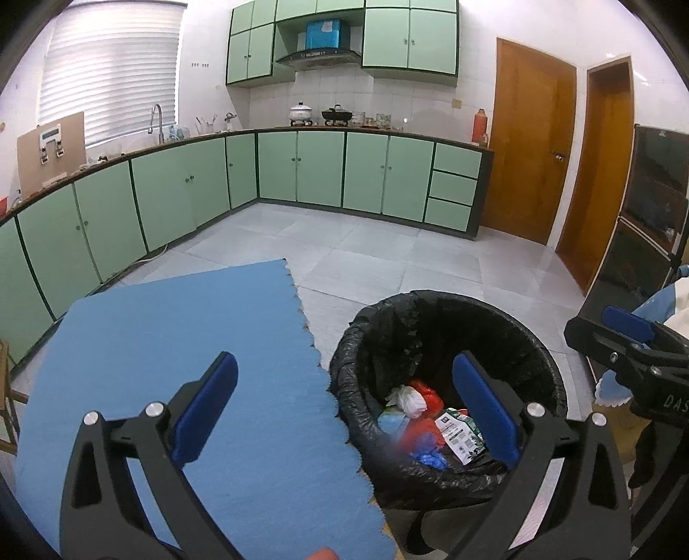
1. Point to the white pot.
(300,113)
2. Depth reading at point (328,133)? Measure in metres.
It's 2.03 m away.
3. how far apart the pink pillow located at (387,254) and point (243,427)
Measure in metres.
I can't find the pink pillow in this picture.
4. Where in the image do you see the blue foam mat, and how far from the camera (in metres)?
(181,366), 0.30 m
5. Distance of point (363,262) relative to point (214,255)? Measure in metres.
I get 1.00 m.
